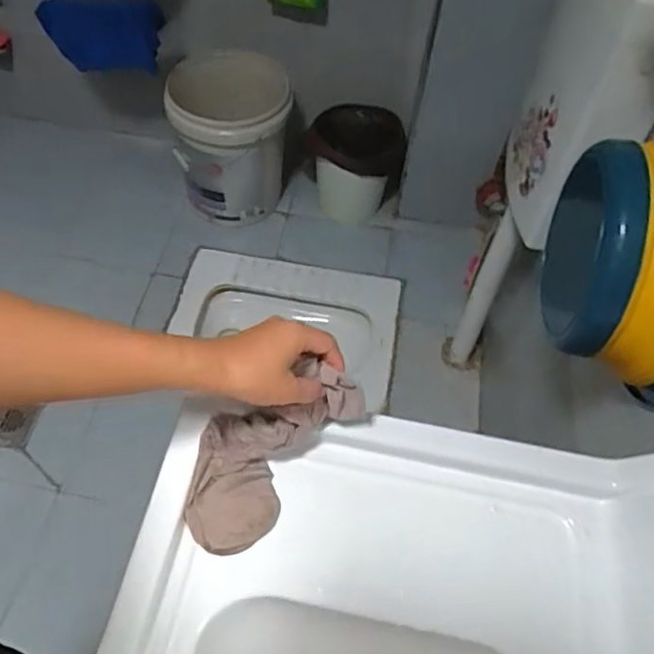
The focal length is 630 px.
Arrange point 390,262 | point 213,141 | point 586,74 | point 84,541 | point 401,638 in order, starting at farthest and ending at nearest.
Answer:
1. point 390,262
2. point 213,141
3. point 84,541
4. point 586,74
5. point 401,638

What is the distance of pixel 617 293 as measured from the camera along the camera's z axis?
22.96 inches

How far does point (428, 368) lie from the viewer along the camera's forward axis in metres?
1.572

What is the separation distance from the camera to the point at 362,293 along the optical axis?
1.678m

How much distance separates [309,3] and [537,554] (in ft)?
4.689

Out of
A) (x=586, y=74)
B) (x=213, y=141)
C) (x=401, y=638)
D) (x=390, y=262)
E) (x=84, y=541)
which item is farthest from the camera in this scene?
(x=390, y=262)

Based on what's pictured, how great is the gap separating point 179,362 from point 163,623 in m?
0.217

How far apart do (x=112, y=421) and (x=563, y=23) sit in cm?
114.3

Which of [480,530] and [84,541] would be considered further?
[84,541]

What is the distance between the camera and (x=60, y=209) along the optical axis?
176.6 centimetres

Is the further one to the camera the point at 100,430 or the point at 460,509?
the point at 100,430

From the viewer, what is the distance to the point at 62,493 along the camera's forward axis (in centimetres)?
129.5

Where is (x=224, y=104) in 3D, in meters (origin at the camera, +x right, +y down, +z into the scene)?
(-0.268, -0.582, 1.616)

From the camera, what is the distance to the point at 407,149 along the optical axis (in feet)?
5.547

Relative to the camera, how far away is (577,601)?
518 mm

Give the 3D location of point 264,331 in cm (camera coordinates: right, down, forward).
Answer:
(-4.8, 0.3, 48.0)

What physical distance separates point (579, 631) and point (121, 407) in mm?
1105

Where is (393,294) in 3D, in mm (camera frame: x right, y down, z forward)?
(174, -88, 1671)

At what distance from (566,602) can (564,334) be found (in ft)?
0.829

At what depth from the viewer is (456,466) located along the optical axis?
57.6 cm

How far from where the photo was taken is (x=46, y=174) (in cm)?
173.8

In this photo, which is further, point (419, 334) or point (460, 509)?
point (419, 334)

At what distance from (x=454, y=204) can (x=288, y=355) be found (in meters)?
1.422
